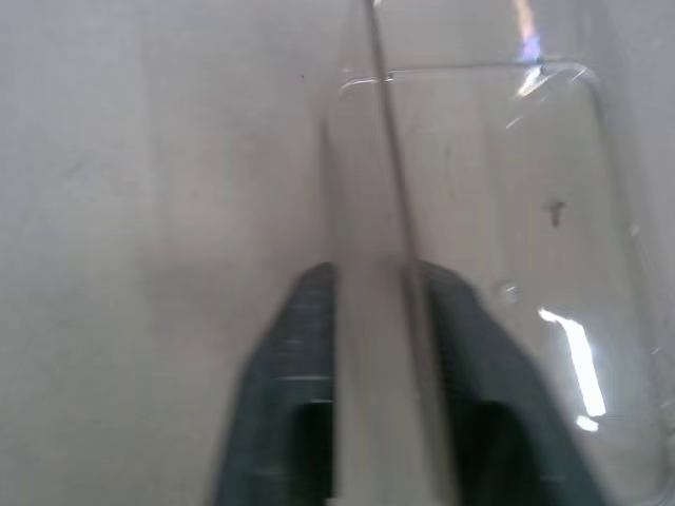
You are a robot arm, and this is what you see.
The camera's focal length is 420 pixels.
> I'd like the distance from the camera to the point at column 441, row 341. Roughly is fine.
7 cm.
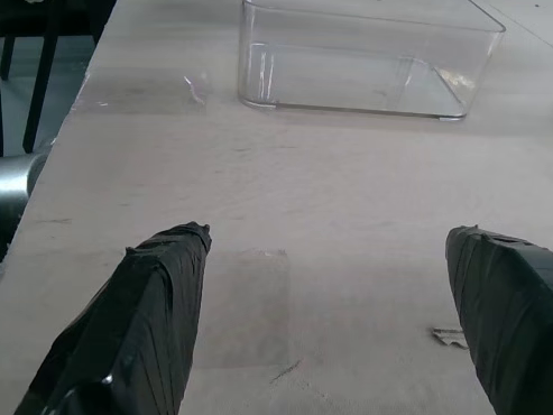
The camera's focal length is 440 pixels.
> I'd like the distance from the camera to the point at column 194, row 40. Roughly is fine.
30 cm.
